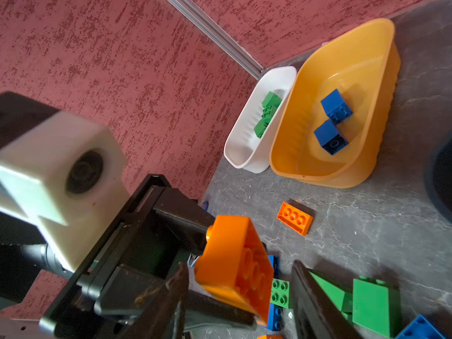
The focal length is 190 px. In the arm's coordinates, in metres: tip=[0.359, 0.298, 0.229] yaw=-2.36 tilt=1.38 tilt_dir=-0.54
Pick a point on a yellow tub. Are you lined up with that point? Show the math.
Yellow tub: at (350, 58)
Going straight down, the gripper lands at: (234, 273)
Error right in the image ≈ 0.120 m
Error up in the image ≈ 0.336 m
Image right, in the arm's axes = (cos(yaw), sin(yaw)) = (cos(-2.36), sin(-2.36)) = (-0.710, -0.704)
Image up, in the arm's axes = (-sin(yaw), cos(yaw)) = (0.704, -0.710)
Move = error right × image right + error up × image up = 0.120 × (-0.710, -0.704) + 0.336 × (0.704, -0.710) = (0.151, -0.323) m
Goal = tip + move = (0.359, 0.298) + (0.151, -0.323) = (0.510, -0.025) m
Distance to move = √(0.151² + (-0.323)²) = 0.357 m
Lined up (within 0.02 m)? 0.357 ≥ 0.02, so no
